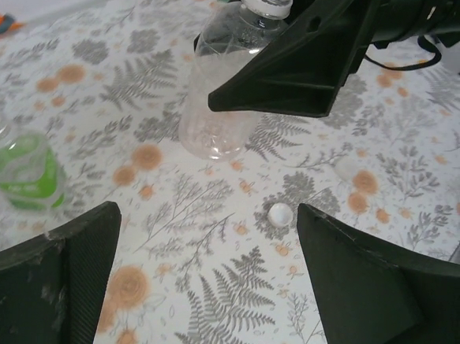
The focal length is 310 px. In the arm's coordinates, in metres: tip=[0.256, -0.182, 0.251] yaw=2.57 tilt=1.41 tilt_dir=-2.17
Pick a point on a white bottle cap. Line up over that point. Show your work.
White bottle cap: at (278, 213)
Spot straight below the gripper: (184, 291)
Offset right in the image ~ 0.121 m
Offset up in the image ~ 0.098 m
Image right, in the arm's axes = (cos(yaw), sin(yaw)) = (cos(2.57), sin(2.57)) = (-0.841, 0.541)
Image up, in the arm's axes = (-sin(yaw), cos(yaw)) = (-0.541, -0.841)
Move = offset right * image right + offset up * image up = 0.121 * (-0.841, 0.541) + 0.098 * (-0.541, -0.841) = (-0.155, -0.017) m
Target = tip + move = (0.256, -0.182) + (-0.155, -0.017) = (0.101, -0.199) m
Length of the move = sqrt((-0.155)**2 + (-0.017)**2) = 0.156 m
Lined up to begin with (within 0.02 m)? 0.156 >= 0.02, so no
